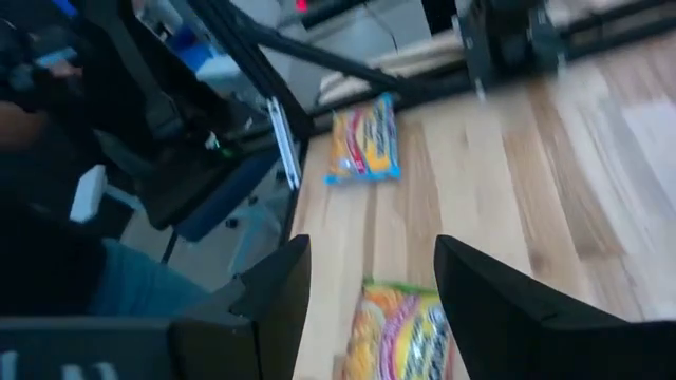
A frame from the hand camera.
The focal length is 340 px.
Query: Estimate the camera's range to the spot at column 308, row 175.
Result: 0.592 m.
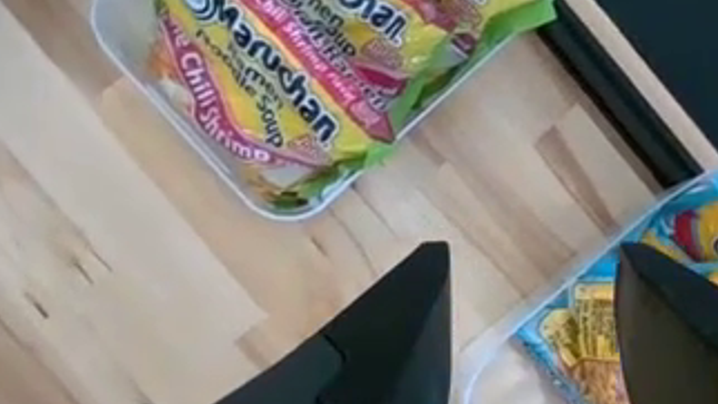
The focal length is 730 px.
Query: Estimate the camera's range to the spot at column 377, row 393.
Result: 0.064 m.
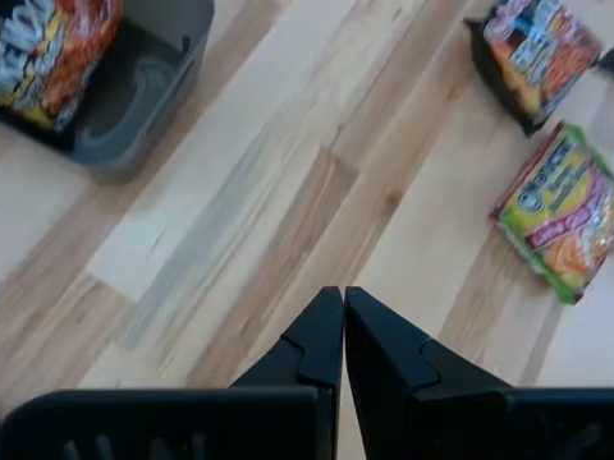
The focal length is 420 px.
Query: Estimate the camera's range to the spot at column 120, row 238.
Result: 0.291 m.
